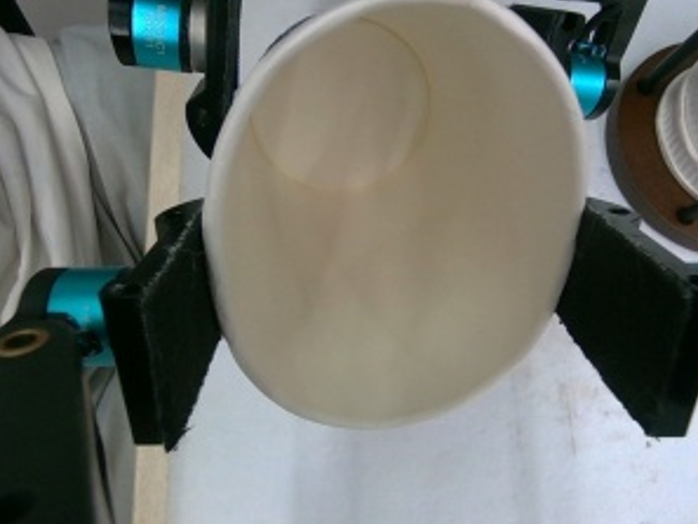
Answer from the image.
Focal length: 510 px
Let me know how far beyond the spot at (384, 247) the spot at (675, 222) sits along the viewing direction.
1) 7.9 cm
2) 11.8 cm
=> 1
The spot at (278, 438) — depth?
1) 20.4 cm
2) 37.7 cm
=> 1
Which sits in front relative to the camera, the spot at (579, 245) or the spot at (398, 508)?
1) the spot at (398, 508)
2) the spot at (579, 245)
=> 2
